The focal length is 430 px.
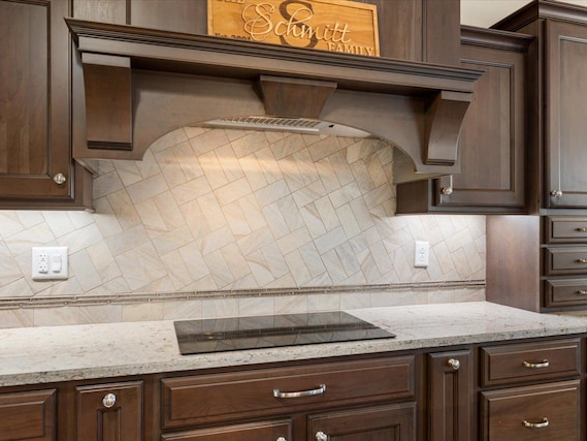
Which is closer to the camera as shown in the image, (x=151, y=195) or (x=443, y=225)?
(x=151, y=195)

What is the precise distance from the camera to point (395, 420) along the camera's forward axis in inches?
59.7

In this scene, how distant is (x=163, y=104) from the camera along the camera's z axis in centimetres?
145

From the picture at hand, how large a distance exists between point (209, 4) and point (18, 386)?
1.32m

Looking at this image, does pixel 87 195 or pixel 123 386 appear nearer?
pixel 123 386

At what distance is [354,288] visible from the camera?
6.86 feet

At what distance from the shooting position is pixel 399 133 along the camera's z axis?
171 cm

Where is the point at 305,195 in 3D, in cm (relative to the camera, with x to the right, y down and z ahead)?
(6, -12, 202)

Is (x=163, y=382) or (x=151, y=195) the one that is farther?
(x=151, y=195)

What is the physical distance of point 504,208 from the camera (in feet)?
6.56

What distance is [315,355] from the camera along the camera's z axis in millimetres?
1413

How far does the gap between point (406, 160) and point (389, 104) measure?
0.36 metres

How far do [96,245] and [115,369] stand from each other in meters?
0.69

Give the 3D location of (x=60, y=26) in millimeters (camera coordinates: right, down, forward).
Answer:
(-773, -643, 1415)

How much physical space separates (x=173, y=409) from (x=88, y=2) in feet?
4.33

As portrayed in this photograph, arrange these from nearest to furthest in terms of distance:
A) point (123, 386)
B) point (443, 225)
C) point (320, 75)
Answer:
1. point (123, 386)
2. point (320, 75)
3. point (443, 225)

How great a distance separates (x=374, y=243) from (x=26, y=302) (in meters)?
1.54

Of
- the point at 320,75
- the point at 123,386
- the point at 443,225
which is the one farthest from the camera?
the point at 443,225

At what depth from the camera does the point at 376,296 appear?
6.96 ft

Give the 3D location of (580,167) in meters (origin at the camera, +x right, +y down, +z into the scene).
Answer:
(1.34, -0.25, 2.01)

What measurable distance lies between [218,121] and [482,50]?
125 centimetres

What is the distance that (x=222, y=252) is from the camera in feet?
6.26

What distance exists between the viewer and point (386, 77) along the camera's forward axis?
1.58m
